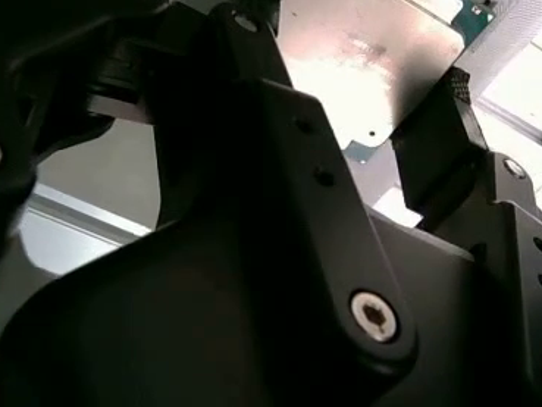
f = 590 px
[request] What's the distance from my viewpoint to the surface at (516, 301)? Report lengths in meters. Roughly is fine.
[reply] 0.09 m
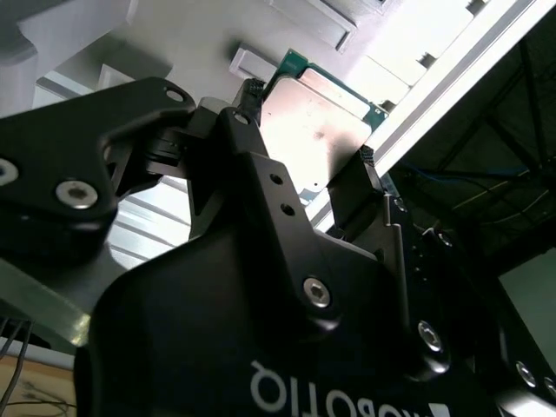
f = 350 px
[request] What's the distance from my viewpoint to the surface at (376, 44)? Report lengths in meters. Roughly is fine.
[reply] 0.23 m
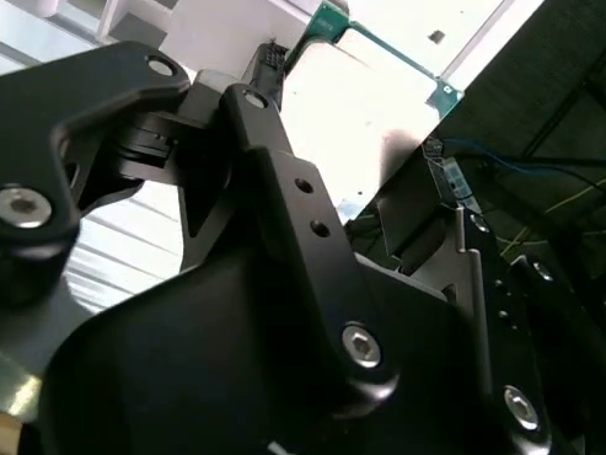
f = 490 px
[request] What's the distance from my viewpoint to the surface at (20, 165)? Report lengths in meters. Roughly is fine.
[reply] 0.07 m
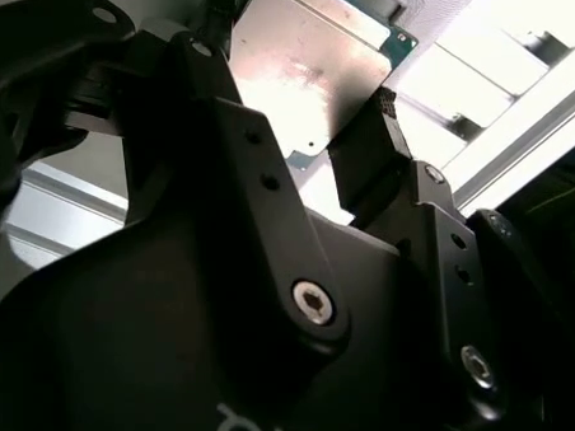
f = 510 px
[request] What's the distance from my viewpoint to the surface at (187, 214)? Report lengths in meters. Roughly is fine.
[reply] 0.08 m
